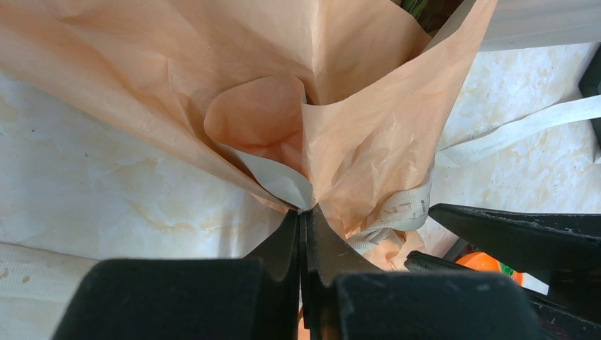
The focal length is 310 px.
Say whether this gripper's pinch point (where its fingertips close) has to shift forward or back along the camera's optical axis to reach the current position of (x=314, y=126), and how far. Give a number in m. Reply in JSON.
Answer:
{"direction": "back", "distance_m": 0.036}

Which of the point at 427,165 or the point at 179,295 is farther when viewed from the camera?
the point at 427,165

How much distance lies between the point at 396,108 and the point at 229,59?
0.08 m

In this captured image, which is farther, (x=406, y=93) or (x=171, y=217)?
(x=171, y=217)

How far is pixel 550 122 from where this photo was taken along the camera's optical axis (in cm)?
34.4

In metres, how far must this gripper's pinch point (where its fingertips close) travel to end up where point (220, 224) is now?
0.06

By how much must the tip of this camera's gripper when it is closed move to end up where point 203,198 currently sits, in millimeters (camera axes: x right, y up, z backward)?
(-56, 4, -17)

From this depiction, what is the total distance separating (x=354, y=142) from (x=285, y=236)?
0.171 feet

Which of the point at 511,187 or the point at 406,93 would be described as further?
the point at 511,187

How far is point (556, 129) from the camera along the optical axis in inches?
14.09

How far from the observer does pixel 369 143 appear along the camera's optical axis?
0.13 m

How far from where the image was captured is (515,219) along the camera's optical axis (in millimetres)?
141

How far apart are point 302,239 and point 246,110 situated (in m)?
0.08

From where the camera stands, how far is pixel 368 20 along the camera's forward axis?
132 millimetres

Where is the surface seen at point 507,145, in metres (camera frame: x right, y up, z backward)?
(0.208, 0.025, -0.311)

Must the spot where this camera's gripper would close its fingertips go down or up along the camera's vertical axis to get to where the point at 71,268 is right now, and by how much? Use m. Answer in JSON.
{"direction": "down", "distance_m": 0.027}

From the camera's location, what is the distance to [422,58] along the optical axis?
11.5 cm

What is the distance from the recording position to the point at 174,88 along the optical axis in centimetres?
14.6

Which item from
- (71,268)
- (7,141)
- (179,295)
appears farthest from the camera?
(71,268)

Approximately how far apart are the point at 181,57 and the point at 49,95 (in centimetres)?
5.5

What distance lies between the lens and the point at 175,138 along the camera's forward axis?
0.13m

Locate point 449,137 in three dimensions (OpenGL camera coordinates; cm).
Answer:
(12.3, 2.8, -26.1)

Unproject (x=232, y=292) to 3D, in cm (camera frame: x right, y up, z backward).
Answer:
(-0.8, -1.3, -3.2)

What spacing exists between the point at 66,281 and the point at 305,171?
125 mm

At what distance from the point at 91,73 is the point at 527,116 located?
37.4cm

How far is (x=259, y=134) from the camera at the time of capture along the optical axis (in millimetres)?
151

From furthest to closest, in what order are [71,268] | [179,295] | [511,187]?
1. [511,187]
2. [71,268]
3. [179,295]
